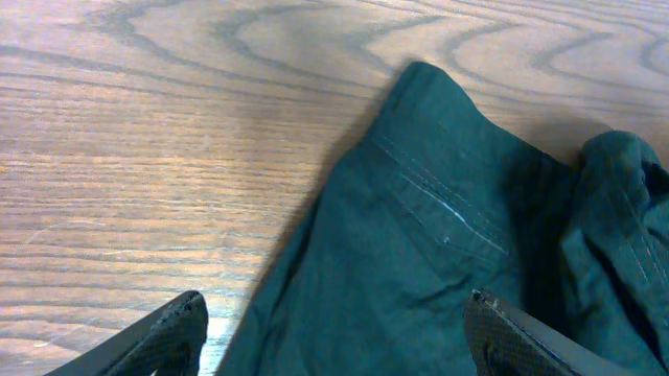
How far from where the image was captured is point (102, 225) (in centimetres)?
24.6

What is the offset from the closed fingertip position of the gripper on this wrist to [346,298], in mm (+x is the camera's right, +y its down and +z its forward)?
(8, 50, 164)

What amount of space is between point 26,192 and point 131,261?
0.088 metres

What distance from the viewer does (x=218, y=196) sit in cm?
26.5

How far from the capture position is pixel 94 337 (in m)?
0.233

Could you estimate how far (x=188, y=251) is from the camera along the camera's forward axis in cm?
25.4

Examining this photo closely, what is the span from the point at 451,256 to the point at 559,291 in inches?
4.26

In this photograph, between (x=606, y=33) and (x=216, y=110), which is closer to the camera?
(x=216, y=110)

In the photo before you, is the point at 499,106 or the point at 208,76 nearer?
the point at 208,76

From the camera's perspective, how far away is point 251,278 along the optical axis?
25.9cm

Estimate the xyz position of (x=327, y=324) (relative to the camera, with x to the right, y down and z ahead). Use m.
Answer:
(-0.007, 0.101, 0.252)

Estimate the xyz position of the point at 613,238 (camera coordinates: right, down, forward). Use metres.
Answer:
(0.209, 0.038, 0.254)

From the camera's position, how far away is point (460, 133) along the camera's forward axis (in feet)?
1.020

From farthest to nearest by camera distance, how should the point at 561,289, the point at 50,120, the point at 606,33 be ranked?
1. the point at 606,33
2. the point at 561,289
3. the point at 50,120

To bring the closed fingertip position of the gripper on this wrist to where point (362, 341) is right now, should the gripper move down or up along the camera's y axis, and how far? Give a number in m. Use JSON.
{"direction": "down", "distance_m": 0.082}

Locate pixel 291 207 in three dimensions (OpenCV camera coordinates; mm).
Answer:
(-37, 15, 274)

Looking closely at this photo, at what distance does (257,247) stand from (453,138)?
195mm

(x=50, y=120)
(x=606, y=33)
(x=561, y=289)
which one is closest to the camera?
(x=50, y=120)

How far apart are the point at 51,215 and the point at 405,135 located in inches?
10.98

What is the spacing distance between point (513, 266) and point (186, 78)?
1.063 feet

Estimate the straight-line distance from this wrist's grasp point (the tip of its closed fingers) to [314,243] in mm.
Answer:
171

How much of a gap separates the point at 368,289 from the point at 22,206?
25.8cm

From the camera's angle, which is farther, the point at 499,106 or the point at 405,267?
the point at 499,106

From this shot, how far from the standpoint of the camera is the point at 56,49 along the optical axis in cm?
26.0

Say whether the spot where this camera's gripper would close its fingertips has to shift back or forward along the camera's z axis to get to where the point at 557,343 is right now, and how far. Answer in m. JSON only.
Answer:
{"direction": "back", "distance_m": 0.032}

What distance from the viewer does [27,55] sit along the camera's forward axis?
25.6 cm

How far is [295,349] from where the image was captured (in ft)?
0.808
